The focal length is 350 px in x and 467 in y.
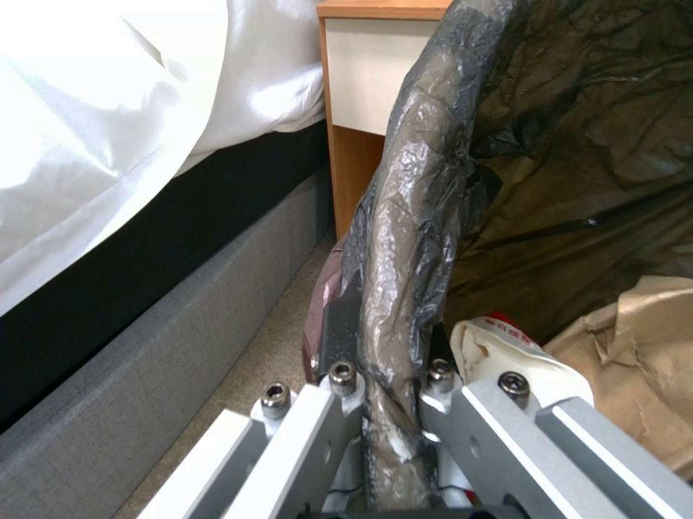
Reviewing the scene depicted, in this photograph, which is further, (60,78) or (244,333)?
(244,333)

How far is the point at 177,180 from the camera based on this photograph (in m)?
0.484

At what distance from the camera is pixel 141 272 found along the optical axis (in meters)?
0.471

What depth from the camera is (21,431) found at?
0.391 metres

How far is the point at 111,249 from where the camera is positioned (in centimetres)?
43.0

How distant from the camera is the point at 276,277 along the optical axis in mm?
730

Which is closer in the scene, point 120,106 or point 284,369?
point 120,106

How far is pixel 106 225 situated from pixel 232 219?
0.755ft

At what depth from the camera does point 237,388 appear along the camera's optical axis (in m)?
0.631

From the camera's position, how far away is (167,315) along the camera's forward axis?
51.2 centimetres

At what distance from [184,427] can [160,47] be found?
0.440 m

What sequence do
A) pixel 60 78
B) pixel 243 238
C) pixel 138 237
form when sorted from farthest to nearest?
pixel 243 238
pixel 138 237
pixel 60 78

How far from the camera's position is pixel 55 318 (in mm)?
397

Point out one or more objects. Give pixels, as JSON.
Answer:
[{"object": "red-and-white wrapper", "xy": [505, 342]}, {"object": "tan paper bag", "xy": [635, 347]}]

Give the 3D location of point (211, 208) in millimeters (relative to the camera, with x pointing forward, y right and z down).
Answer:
(543, -207, -61)

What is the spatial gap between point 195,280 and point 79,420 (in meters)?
0.197

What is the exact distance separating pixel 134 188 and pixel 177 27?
13.7 cm

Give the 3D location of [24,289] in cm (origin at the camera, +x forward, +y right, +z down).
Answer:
(33.3, -30.6, 2.0)
